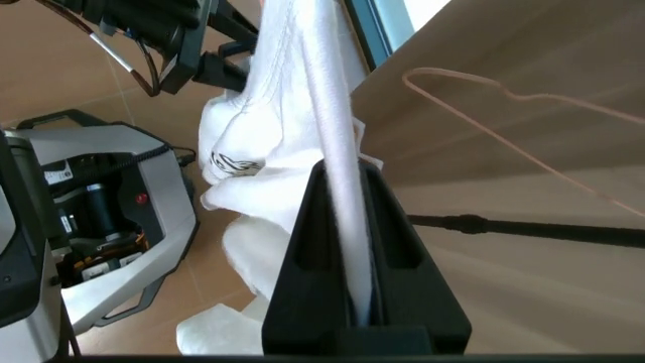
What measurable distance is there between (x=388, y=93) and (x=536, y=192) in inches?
22.28

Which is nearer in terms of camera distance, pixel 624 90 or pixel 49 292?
pixel 49 292

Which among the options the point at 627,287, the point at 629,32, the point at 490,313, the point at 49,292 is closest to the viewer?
the point at 49,292

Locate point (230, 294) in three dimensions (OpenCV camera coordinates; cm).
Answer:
(-32.4, 43.0, 120.9)

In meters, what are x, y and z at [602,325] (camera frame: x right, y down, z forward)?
(0.520, 0.264, 0.576)

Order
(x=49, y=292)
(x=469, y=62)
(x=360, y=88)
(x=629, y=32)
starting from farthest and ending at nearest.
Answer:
(x=360, y=88)
(x=469, y=62)
(x=629, y=32)
(x=49, y=292)

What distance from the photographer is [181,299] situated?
1.164m

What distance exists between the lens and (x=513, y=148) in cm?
66.9

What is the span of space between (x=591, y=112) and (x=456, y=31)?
12.38 inches

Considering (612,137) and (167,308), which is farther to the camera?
(167,308)

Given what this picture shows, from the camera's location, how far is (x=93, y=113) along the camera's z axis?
1.099m

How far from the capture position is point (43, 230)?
406 millimetres

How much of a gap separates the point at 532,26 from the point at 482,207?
40.9cm

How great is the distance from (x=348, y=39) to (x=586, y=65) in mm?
1020

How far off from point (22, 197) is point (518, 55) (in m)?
0.784

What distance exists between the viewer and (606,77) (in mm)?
473

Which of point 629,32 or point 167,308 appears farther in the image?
point 167,308

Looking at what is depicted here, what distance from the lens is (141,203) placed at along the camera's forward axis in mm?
905

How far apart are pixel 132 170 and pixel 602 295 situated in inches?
43.47

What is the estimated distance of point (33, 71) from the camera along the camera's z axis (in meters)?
1.056

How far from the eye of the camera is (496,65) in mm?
654

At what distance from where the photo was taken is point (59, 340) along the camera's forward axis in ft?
1.093

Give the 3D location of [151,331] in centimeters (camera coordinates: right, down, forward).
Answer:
(-58.5, 53.6, 113.5)
